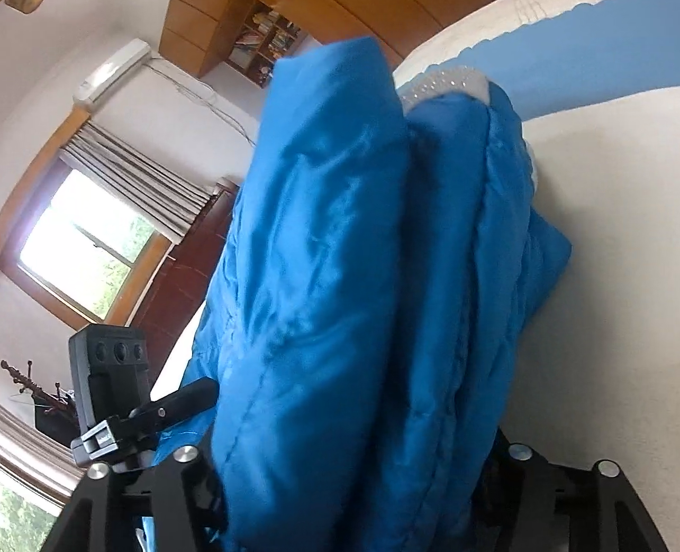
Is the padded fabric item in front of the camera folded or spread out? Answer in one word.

Folded

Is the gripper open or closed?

Open, around the fabric

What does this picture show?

A gripper holds a bundle of shiny blue padded fabric, possibly a jacket, beside a cream and blue surface in a tilted view of a room with windows and wooden cabinets.

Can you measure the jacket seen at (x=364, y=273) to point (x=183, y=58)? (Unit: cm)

328

